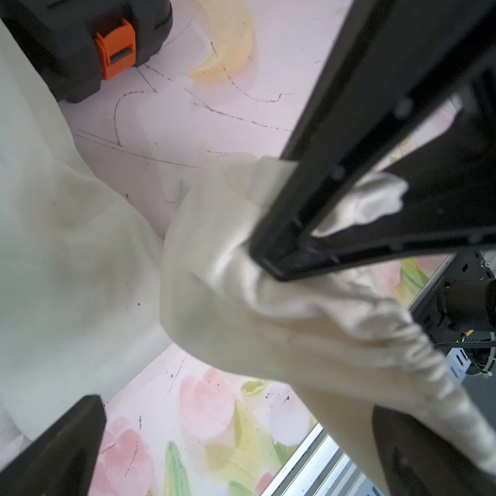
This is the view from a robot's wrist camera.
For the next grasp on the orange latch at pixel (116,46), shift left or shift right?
Left
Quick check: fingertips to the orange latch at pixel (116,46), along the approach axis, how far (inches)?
9.7 inches
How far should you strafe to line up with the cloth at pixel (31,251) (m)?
Left: 0.116 metres
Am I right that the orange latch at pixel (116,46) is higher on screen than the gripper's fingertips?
Yes
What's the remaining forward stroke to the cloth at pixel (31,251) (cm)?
8.5 centimetres
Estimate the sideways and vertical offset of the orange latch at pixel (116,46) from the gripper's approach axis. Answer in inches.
Left: 4.2 inches, up: 4.6 inches
